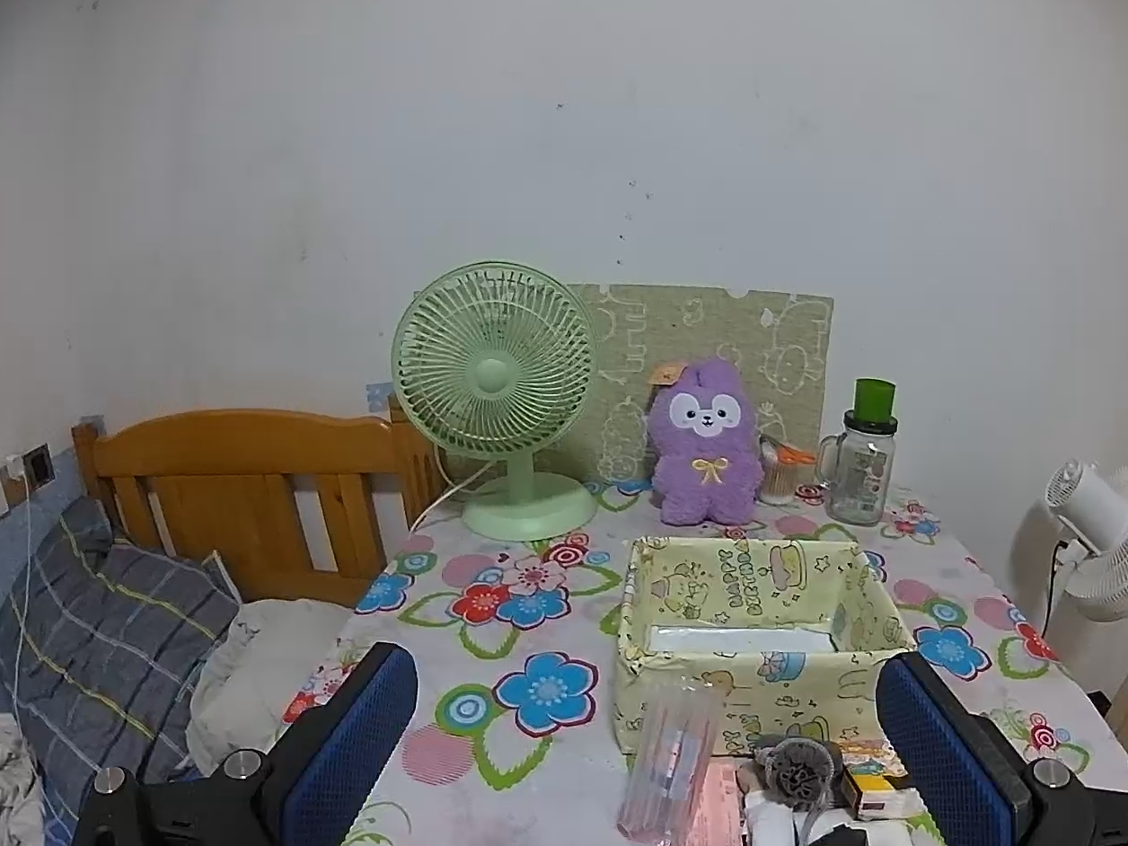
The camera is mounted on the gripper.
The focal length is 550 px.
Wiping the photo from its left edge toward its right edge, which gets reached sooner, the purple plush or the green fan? the green fan
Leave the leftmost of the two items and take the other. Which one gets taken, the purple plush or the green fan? the purple plush
